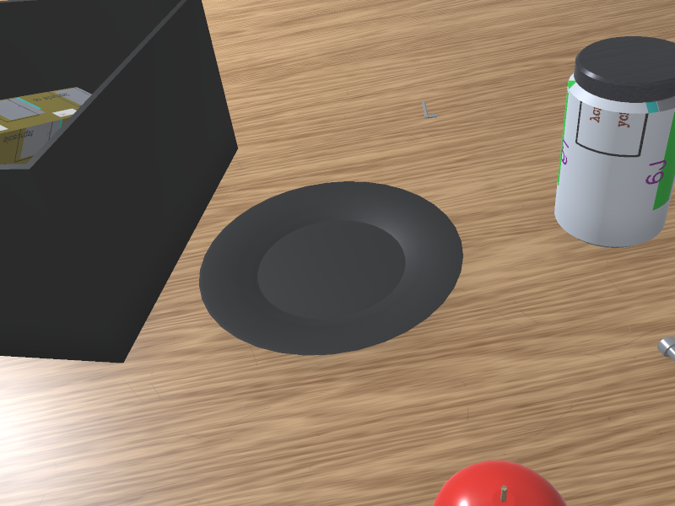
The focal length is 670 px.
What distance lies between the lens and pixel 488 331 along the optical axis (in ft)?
1.57

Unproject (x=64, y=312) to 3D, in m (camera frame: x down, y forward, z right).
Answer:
(0.042, 0.471, -0.191)

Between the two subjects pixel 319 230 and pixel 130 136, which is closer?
pixel 130 136

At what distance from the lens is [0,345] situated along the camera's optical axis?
0.51 m

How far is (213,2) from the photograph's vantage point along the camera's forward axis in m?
1.10

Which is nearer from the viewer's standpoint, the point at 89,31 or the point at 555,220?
the point at 555,220

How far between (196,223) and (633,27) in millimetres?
598

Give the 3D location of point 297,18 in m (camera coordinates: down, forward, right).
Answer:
(-0.348, 0.998, -0.059)

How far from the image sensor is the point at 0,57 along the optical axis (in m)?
0.69

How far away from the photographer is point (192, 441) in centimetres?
43.6

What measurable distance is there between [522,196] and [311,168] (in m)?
0.21

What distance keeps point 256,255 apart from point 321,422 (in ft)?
0.59

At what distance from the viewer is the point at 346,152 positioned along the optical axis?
27.13 inches

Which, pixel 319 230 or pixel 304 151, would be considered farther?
pixel 304 151

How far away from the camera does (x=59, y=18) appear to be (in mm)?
652

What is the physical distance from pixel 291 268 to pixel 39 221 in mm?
202

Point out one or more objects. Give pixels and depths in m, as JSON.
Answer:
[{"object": "jar", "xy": [618, 142], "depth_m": 0.467}, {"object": "plate", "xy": [331, 268], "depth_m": 0.546}]

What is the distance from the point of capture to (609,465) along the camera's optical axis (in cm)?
38.9
